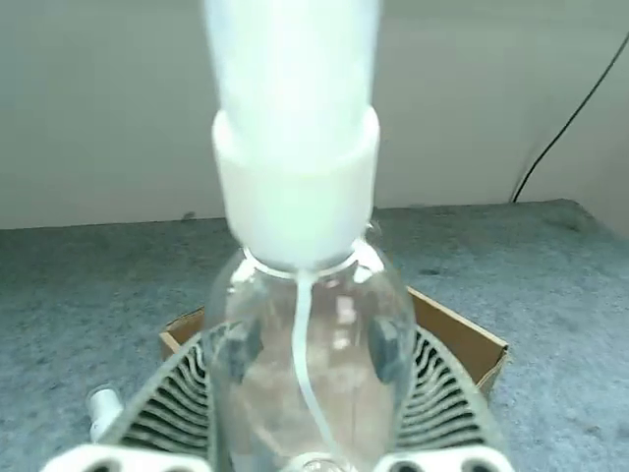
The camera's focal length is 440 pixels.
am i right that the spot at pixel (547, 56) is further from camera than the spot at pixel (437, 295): yes
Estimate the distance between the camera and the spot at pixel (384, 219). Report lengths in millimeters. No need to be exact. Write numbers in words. four hundred ninety-eight millimetres
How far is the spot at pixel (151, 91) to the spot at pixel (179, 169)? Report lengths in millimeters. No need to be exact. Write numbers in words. seventy-six millimetres
